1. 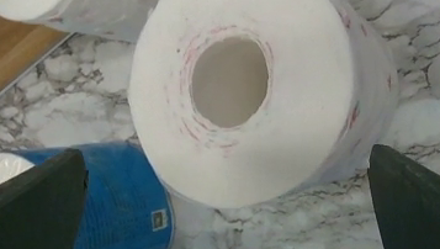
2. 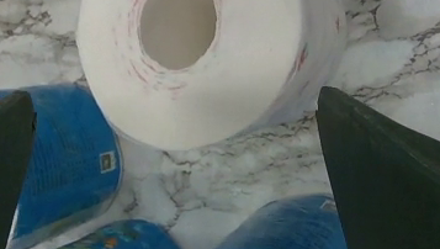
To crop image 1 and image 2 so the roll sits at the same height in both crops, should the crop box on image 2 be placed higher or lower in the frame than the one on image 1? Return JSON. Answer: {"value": "higher"}
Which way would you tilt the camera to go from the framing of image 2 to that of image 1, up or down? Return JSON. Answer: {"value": "up"}
